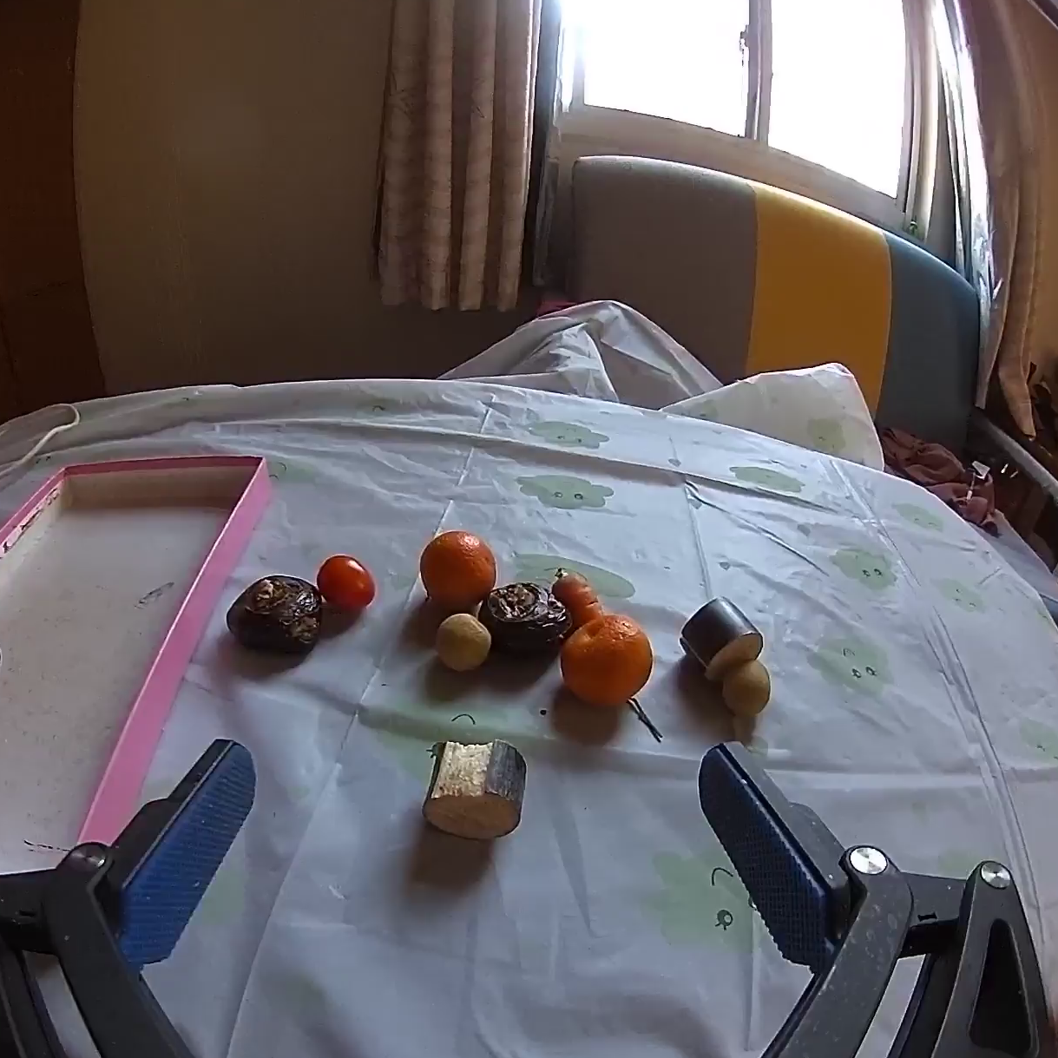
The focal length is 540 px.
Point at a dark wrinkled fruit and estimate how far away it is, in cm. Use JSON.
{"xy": [274, 613], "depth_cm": 23.4}
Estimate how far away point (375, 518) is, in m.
0.334
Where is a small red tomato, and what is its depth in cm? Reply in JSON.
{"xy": [347, 586], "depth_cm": 25.7}
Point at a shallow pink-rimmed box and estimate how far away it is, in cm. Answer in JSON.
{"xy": [77, 586], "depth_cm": 26.3}
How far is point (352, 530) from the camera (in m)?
0.324
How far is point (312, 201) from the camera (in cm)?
102.0
